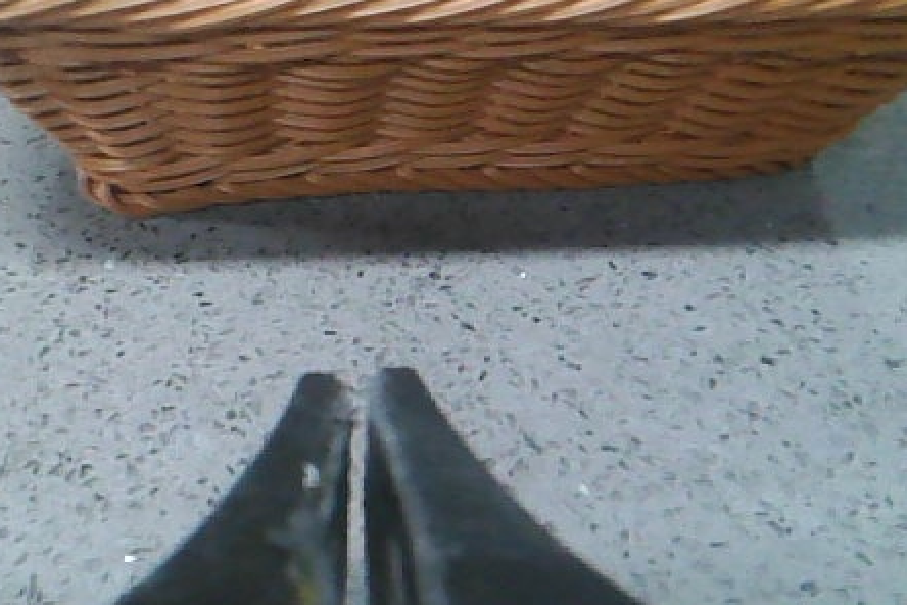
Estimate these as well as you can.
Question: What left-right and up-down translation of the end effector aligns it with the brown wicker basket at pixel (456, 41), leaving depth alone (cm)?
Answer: Right by 2 cm, then up by 4 cm.

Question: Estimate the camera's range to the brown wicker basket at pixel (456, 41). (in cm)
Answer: ~18 cm.

